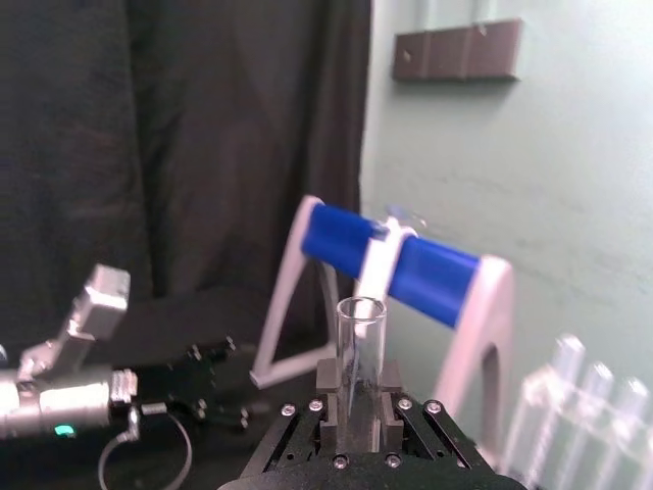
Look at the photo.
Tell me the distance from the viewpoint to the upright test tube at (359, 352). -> about 139 millimeters
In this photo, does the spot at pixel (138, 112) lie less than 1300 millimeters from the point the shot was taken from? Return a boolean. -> true
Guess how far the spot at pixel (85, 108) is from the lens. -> about 622 millimeters
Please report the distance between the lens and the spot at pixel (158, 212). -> about 753 millimeters
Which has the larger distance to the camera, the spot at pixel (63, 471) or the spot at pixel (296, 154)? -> the spot at pixel (296, 154)
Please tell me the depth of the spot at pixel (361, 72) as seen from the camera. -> about 876 millimeters
